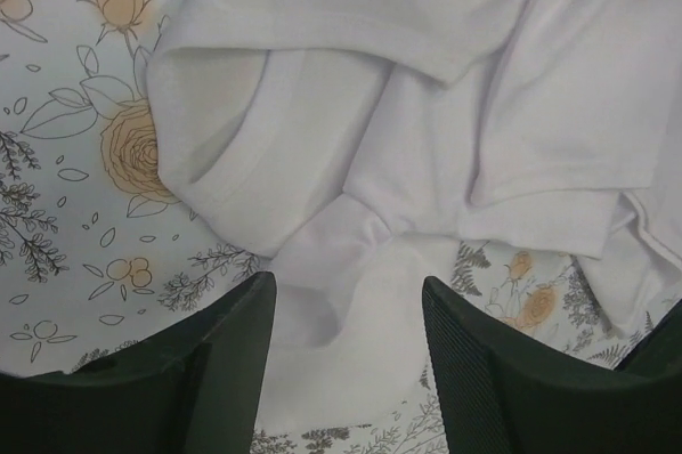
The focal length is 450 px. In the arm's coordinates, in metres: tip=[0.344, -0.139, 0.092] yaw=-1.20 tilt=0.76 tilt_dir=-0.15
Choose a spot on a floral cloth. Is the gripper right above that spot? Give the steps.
Floral cloth: pixel (105, 260)
Where the gripper would land: (282, 235)
Offset right in the image: about -0.075 m
Offset up in the image: about -0.003 m
Image right, in the arm's axes = (cos(yaw), sin(yaw)) = (cos(-1.20), sin(-1.20)) = (0.362, -0.932)
Image up, in the arm's axes = (-sin(yaw), cos(yaw)) = (0.932, 0.362)
Move = offset right * image right + offset up * image up = -0.075 * (0.362, -0.932) + (-0.003) * (0.932, 0.362) = (-0.030, 0.069) m
Goal = tip + move = (0.344, -0.139) + (-0.030, 0.069) = (0.314, -0.070) m
Distance to move = sqrt((-0.030)^2 + 0.069^2) = 0.075 m
Lined up (within 0.02 m)? 0.075 >= 0.02, so no
